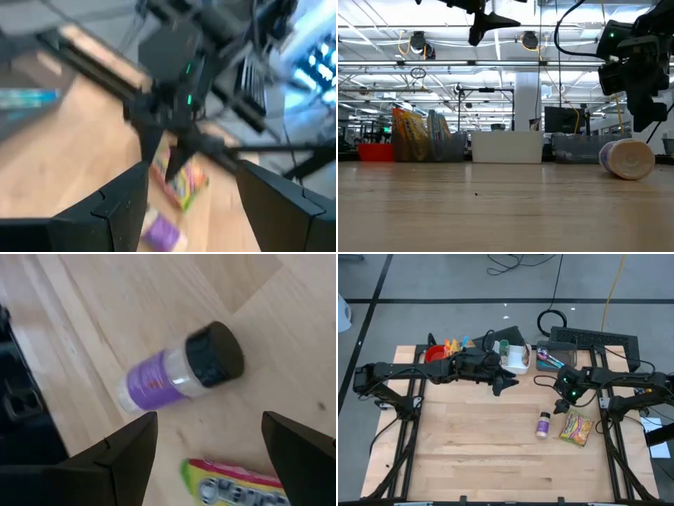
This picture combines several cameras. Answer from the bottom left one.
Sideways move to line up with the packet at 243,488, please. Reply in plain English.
Estimate: 3.1cm right.

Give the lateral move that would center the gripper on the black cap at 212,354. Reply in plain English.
Best guess: 0.6cm right.

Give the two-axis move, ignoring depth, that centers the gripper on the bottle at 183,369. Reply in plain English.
1.3cm left and 0.8cm up in the end effector's frame.

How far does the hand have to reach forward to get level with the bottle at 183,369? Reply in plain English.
Still 5.6cm.

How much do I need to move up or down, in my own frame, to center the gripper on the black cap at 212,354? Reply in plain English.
2.1cm up.

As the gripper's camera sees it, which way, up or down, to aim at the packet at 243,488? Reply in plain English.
Shift down, then it points at the packet at 243,488.

